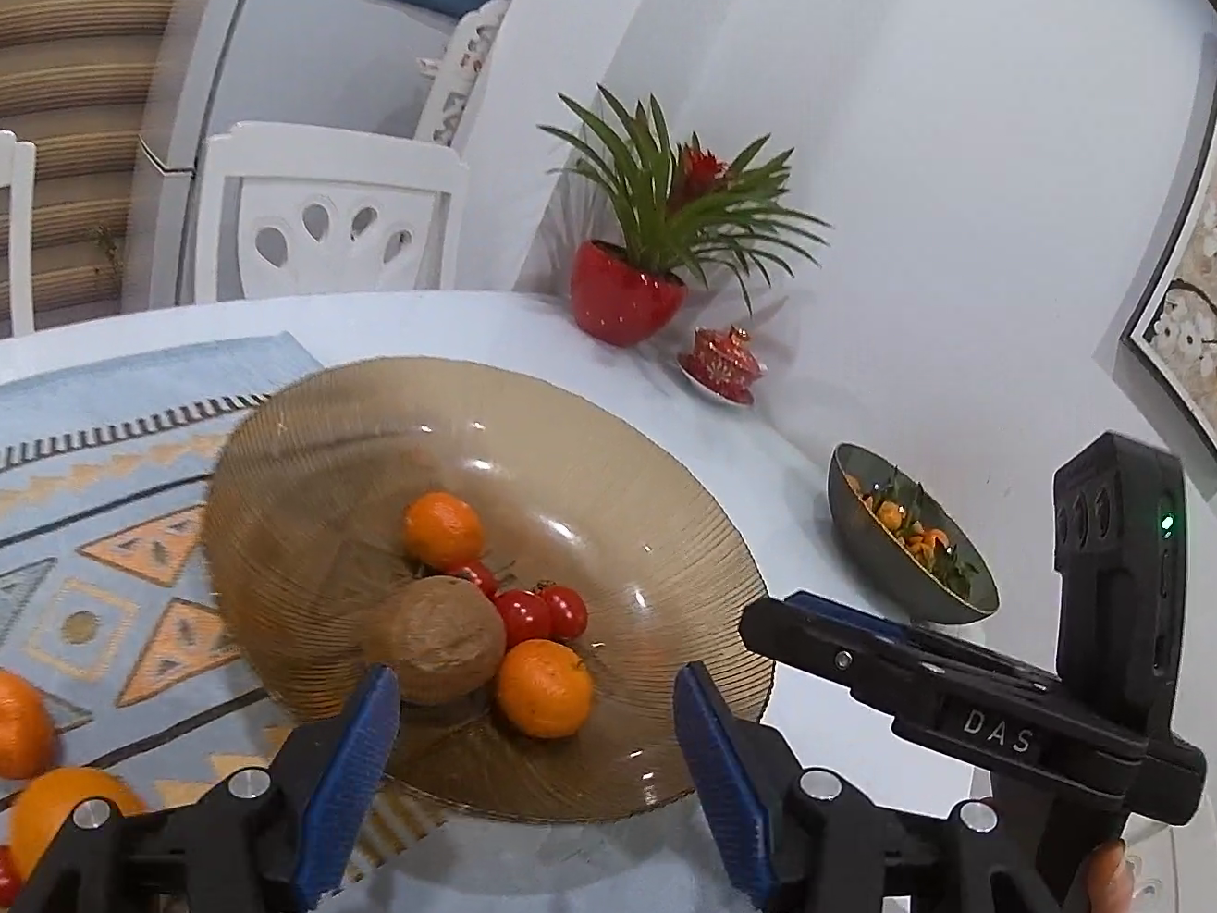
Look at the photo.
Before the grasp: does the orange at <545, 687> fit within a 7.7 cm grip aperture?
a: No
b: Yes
b: Yes
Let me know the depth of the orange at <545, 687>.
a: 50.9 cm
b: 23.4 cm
b: 23.4 cm
